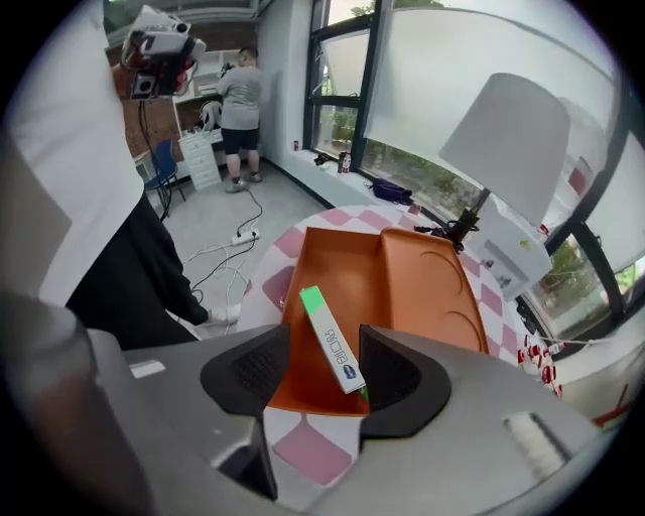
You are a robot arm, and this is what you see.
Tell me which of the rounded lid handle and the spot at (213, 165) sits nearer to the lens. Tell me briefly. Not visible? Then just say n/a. n/a
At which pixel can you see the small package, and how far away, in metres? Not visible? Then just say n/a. (330, 341), 0.124 m
